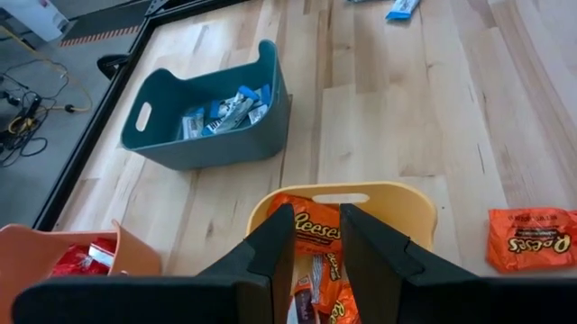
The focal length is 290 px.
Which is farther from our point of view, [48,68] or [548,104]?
[48,68]

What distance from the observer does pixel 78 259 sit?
0.352 m

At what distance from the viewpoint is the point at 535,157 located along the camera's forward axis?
27.1 centimetres

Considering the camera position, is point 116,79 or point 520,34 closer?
point 520,34

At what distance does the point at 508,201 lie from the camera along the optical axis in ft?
0.851

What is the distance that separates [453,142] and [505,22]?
0.627 ft

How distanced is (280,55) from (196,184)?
243 millimetres

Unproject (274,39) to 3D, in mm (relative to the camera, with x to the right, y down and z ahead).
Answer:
(-28, -213, 494)

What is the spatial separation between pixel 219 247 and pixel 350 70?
0.937ft

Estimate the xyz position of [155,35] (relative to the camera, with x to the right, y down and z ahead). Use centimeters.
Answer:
(-29.8, -28.4, 63.7)

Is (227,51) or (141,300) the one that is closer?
(141,300)

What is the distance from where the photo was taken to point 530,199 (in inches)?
10.04

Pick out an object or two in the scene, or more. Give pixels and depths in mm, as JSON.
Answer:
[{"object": "orange candy", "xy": [315, 229], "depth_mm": 246}]

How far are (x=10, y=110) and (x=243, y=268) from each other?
11.910 feet

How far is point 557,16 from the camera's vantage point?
340 mm

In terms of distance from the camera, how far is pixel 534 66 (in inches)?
12.52

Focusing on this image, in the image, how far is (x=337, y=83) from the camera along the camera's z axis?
0.397 meters

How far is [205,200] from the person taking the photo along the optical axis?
36.8 centimetres
